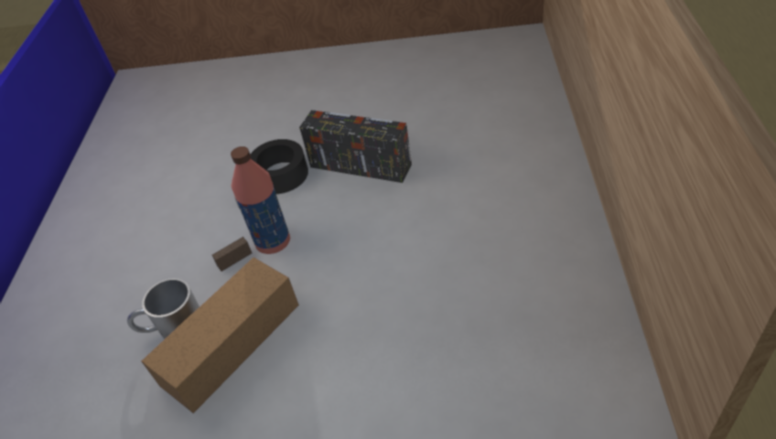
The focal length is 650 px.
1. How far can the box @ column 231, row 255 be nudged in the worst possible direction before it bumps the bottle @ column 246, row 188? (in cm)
1.1 centimetres.
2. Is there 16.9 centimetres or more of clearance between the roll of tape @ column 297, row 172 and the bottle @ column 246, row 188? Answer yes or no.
No.
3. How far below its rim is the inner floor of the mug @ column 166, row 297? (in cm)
7.8 centimetres.
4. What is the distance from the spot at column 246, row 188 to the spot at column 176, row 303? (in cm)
22.9 centimetres.
